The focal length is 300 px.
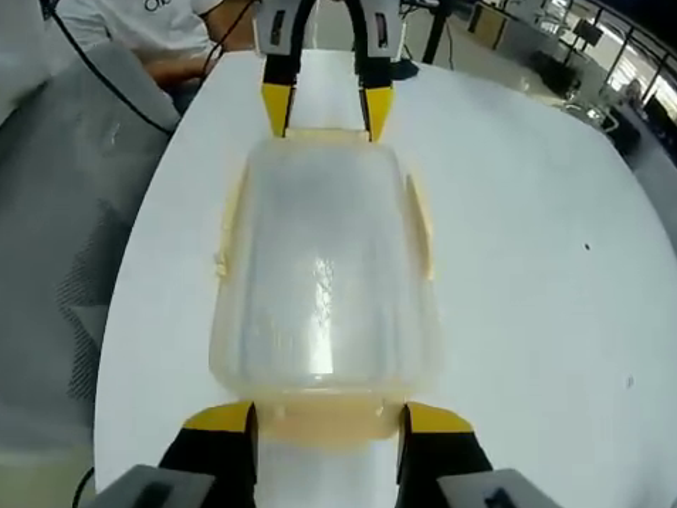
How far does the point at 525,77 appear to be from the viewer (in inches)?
114.74

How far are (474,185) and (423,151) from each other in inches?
3.19

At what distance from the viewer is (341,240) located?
22.7 centimetres

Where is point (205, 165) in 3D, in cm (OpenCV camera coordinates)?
(-15.4, -10.4, 31.2)

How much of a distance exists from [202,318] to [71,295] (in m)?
0.145

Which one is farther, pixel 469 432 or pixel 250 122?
pixel 250 122

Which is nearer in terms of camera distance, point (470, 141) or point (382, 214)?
point (382, 214)

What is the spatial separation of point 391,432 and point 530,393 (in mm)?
203

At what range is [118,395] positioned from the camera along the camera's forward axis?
0.175m

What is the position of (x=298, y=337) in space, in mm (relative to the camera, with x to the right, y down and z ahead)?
(-25, 53, 184)

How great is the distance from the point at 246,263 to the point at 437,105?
432 millimetres

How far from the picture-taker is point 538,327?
0.843 ft

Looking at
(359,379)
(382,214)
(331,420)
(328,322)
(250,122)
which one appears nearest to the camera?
(331,420)

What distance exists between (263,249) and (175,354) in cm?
11.3

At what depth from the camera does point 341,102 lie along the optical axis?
0.410m

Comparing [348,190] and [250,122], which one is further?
[250,122]

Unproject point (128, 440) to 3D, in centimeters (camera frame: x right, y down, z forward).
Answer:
(-16.4, 14.8, 15.7)

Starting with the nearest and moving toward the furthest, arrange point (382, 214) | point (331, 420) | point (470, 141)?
point (331, 420) < point (382, 214) < point (470, 141)

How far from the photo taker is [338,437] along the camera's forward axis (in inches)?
4.29

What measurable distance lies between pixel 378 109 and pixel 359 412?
0.190 meters

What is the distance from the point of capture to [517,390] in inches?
8.66

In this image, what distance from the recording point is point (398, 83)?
47.8 cm

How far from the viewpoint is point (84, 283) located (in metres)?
0.217
